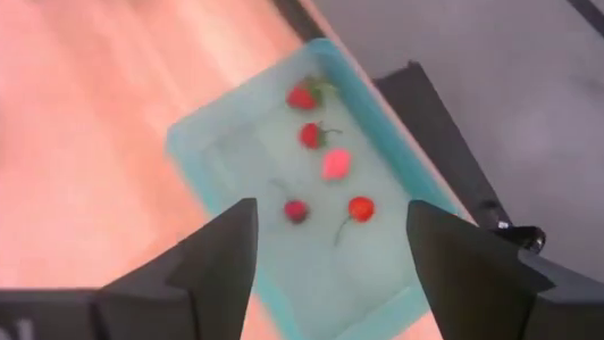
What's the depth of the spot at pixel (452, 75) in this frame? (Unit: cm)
136.5 centimeters
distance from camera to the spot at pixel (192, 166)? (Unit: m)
0.370 meters
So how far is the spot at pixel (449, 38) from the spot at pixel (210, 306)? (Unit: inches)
60.8 inches
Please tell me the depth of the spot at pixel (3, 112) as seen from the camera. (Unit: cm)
39.3 centimeters
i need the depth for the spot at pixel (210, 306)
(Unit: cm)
7.2 centimeters
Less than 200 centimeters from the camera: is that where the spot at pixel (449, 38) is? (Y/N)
Y
